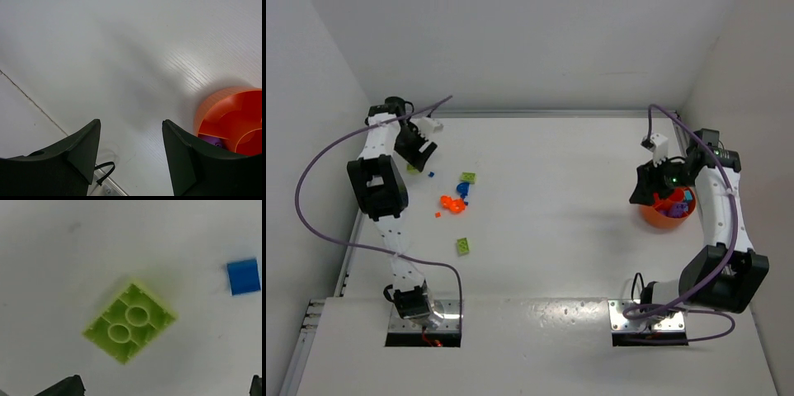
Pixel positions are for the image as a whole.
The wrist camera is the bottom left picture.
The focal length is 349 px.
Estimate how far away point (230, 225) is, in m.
0.17
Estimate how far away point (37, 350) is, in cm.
23.4
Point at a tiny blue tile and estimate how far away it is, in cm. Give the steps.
Location: (243, 275)
Edge pixels: (240, 260), (246, 293)
Size in the image = √((246 − 240)² + (293 − 260)²) = 34 px
Real size ≈ 1.8 cm
Distance = focal length × real size / size in the image = 349 × 1.8 / 34 = 18.5 cm
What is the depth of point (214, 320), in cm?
20.8
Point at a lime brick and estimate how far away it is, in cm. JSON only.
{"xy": [130, 322], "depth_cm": 18.9}
